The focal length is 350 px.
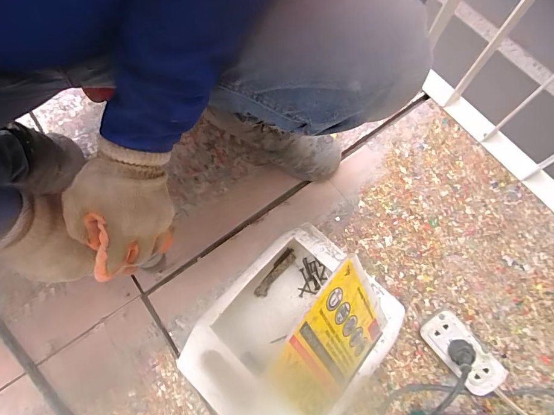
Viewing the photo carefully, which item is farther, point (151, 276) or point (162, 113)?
point (151, 276)

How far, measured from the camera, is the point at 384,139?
647 millimetres

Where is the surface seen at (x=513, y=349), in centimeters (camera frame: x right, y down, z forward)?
(35.9, 21.5, 52.3)

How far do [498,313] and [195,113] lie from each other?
0.539 m

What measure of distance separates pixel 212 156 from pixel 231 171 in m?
0.047

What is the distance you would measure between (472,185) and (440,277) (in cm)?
18.4

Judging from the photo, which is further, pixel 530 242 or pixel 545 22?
pixel 545 22

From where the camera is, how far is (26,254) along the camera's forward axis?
32.9 cm

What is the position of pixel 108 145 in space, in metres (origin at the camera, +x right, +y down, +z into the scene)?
(-0.155, -0.057, 0.317)

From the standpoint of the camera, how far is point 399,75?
256mm

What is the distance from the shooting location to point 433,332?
510 mm

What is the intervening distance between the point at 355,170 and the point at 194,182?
0.961ft

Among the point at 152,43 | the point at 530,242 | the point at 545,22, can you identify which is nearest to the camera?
the point at 152,43

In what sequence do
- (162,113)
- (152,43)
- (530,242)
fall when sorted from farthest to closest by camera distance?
1. (530,242)
2. (162,113)
3. (152,43)

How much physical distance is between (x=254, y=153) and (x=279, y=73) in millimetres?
356

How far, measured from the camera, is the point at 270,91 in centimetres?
30.1

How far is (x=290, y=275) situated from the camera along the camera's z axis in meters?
0.554

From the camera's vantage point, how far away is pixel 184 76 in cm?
27.8

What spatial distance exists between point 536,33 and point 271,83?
1406 millimetres

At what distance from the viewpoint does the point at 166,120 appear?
31.2cm

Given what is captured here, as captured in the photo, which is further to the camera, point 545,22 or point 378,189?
point 545,22

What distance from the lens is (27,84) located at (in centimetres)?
35.1

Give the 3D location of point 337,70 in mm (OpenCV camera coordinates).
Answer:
(44, -101, 255)
